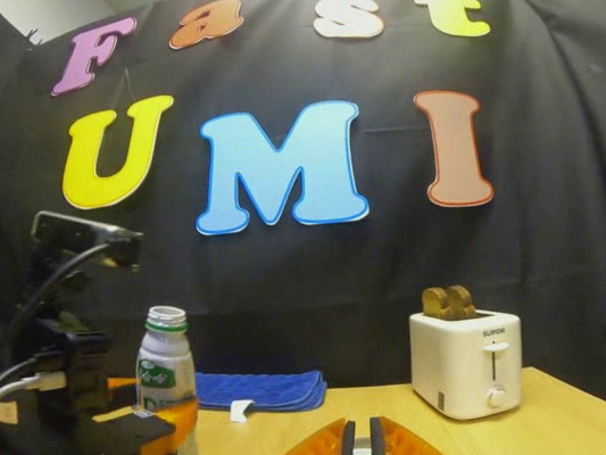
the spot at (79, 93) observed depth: 92 cm
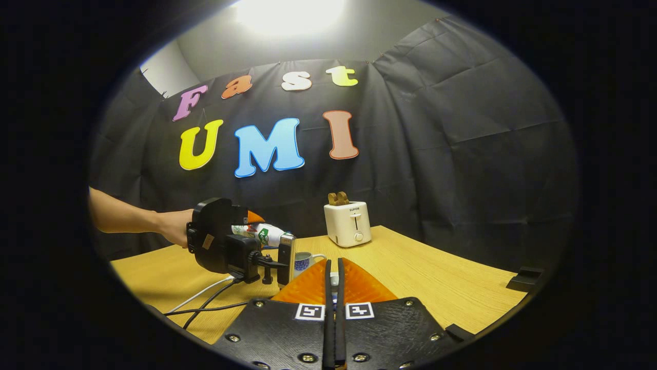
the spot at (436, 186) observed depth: 55 cm
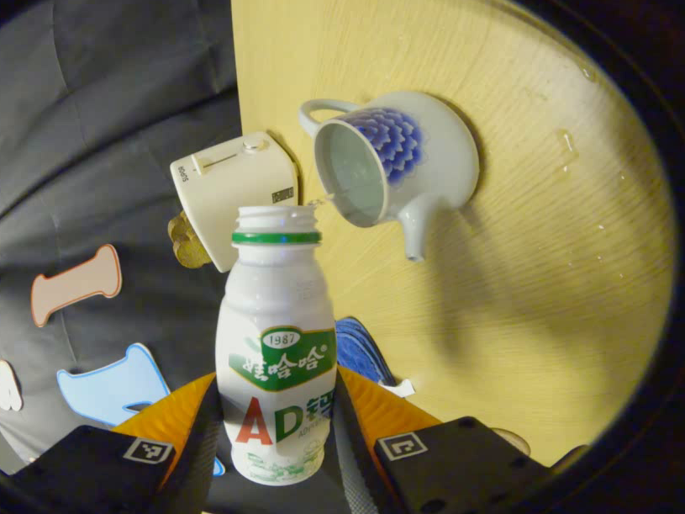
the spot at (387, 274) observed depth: 33 cm
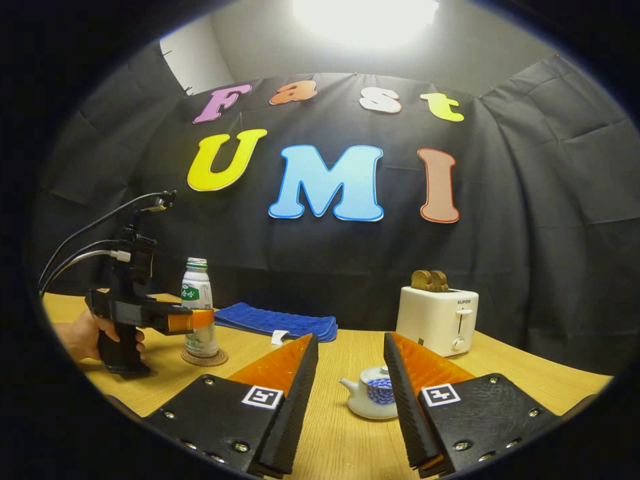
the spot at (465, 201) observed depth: 61 cm
